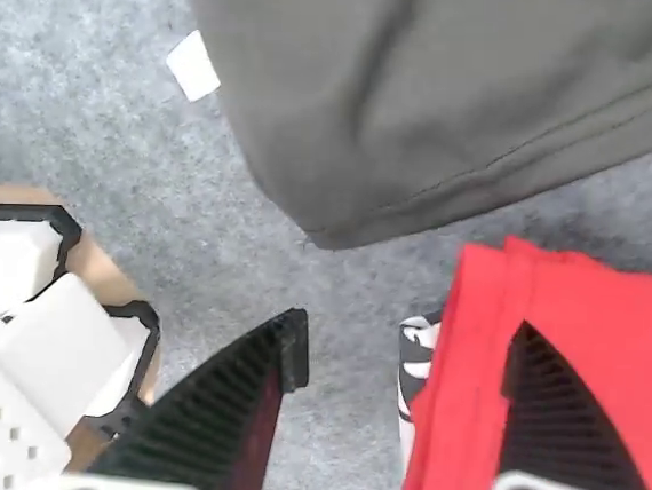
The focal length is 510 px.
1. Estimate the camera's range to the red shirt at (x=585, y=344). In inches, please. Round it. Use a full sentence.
From the lens, the red shirt at (x=585, y=344) is about 5 in away.
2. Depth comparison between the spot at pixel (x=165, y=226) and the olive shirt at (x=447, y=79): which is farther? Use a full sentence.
Out of the spot at pixel (x=165, y=226) and the olive shirt at (x=447, y=79), the one further from the camera is the spot at pixel (x=165, y=226).
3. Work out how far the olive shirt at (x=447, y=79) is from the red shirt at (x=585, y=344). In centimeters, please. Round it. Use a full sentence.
The real-world distance between the olive shirt at (x=447, y=79) and the red shirt at (x=585, y=344) is approximately 9 cm.
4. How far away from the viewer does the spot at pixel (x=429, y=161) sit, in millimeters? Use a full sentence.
From the lens, the spot at pixel (x=429, y=161) is about 175 mm away.
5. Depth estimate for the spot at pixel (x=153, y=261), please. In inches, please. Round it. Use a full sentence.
Seen from the camera, the spot at pixel (x=153, y=261) lies at a depth of 9 in.
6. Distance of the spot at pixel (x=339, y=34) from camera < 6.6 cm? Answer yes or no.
No
